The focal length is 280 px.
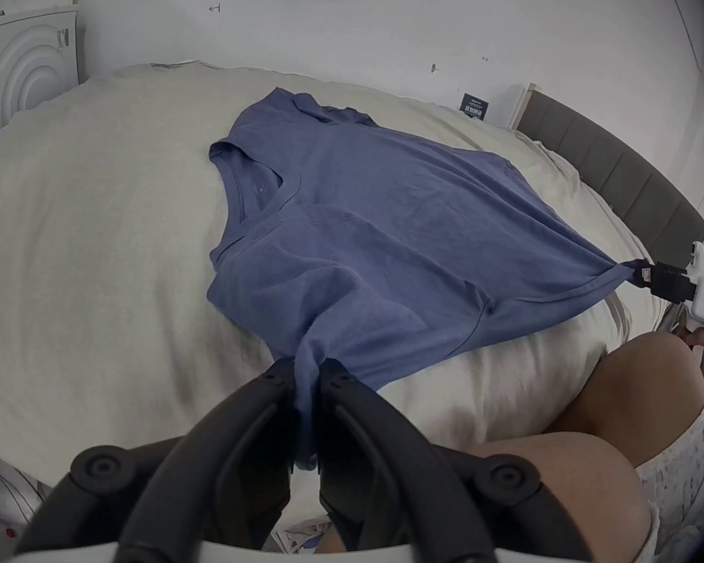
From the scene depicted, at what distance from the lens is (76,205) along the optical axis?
0.180m

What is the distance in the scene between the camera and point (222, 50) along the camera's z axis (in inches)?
28.98

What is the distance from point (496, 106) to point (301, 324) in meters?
1.657

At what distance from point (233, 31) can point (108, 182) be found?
0.997m

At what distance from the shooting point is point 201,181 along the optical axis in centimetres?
25.8

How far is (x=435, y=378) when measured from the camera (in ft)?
0.656

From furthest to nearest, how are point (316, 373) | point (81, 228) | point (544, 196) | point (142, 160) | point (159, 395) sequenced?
point (544, 196)
point (142, 160)
point (81, 228)
point (159, 395)
point (316, 373)

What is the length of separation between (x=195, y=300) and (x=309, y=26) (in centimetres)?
116.4

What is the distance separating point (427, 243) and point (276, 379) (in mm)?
221

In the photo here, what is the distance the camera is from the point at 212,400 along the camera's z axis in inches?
5.56

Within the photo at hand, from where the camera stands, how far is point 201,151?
11.67 inches

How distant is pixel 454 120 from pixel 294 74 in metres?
0.629

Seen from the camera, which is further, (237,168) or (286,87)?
(286,87)

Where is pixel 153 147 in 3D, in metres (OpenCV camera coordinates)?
(-0.268, -0.179, 0.277)

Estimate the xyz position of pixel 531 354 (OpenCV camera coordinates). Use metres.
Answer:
(0.184, 0.079, 0.243)

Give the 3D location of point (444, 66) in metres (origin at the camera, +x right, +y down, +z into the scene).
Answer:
(0.479, -0.982, 0.993)

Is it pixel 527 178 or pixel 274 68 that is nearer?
pixel 527 178

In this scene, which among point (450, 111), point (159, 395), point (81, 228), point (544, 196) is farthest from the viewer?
point (450, 111)

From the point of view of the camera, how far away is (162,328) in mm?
154

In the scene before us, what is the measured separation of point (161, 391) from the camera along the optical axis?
0.430ft

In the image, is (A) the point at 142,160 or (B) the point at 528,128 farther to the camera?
(B) the point at 528,128

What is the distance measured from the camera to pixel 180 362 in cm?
14.6

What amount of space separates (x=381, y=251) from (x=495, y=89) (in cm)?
151.0
